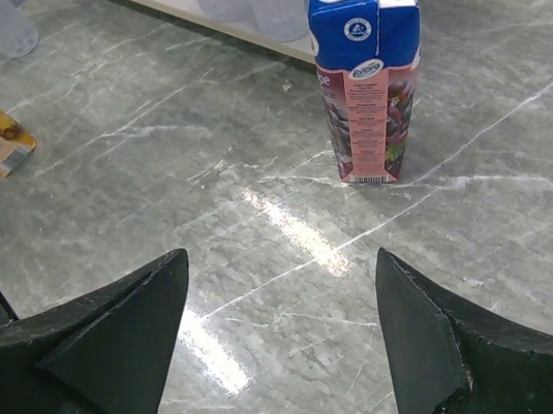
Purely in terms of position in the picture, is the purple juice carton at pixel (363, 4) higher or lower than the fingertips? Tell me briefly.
In the picture, the purple juice carton at pixel (363, 4) appears higher than the fingertips.

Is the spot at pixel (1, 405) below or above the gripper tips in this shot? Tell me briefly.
In the shot, the spot at pixel (1, 405) is below the gripper tips.

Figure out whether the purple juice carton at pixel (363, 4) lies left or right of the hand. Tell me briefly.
Right!

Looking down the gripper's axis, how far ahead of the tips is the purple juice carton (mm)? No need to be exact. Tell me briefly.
Roughly 155 mm.

